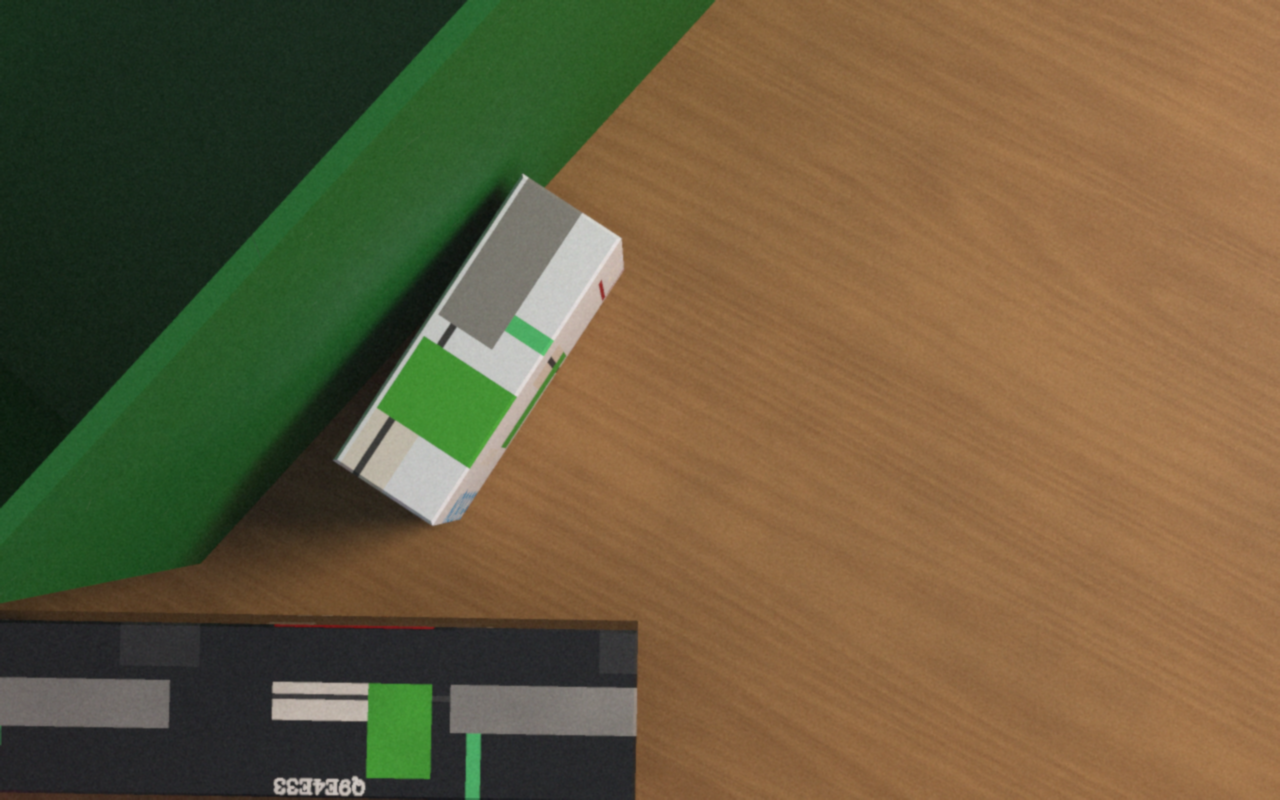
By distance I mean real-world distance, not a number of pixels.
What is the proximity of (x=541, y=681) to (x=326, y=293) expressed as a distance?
0.489ft

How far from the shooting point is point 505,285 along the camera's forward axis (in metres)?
0.506

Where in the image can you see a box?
(484,354)

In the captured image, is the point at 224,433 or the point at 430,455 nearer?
the point at 224,433

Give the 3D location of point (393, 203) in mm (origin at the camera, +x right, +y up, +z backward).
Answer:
(-50, 40, -424)

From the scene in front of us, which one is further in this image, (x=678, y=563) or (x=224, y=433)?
(x=678, y=563)

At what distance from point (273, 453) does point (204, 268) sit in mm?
71

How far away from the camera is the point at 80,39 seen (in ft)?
1.921

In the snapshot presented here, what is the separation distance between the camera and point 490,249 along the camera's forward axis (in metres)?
0.507

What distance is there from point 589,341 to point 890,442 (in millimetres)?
89

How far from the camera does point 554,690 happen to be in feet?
1.785

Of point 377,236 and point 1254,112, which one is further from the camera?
point 1254,112

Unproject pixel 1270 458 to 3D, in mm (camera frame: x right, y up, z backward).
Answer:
(177, -16, -584)

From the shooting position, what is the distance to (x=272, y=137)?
0.585 m

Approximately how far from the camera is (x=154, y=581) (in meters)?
0.583

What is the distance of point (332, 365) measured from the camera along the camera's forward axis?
1.686 feet

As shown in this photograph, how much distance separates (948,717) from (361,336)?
0.198m

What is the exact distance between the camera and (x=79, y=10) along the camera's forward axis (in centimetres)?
58.6
